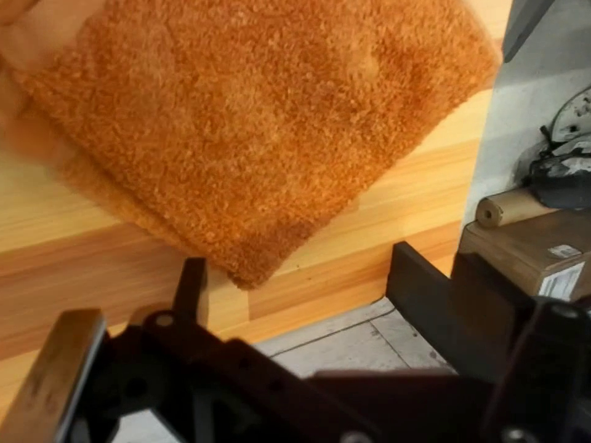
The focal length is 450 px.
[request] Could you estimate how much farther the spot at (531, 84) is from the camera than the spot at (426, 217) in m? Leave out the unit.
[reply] 0.82
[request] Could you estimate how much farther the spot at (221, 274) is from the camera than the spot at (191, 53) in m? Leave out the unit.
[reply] 0.07
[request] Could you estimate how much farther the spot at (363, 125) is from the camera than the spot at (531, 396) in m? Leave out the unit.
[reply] 0.14
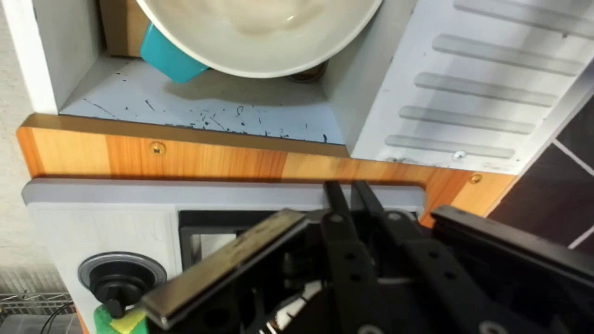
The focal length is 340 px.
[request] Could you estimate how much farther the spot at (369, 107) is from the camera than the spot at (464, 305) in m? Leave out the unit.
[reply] 0.10
